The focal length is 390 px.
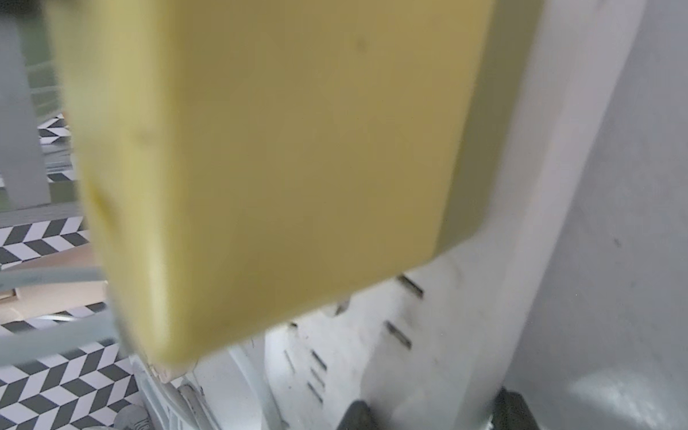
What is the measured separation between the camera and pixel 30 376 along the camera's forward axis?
590mm

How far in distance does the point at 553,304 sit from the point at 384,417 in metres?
0.045

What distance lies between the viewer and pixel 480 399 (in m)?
0.081

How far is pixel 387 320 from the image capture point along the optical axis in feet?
0.287

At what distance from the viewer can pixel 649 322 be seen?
0.220ft

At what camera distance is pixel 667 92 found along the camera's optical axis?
55 mm

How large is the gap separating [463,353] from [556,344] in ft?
0.080

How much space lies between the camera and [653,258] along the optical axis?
0.209ft

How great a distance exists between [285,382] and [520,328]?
87 millimetres

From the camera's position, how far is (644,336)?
0.224 ft

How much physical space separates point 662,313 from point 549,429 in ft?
0.128

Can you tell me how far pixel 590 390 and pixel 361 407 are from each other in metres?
0.048

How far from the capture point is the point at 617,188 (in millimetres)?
65

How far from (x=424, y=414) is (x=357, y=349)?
0.84 inches

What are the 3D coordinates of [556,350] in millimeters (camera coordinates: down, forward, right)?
(28, 82, 47)

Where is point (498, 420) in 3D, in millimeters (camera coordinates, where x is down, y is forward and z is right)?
(40, 82, 33)

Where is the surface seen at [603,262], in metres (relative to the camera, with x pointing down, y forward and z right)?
(0.008, 0.071, 0.051)

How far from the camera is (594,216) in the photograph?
70mm
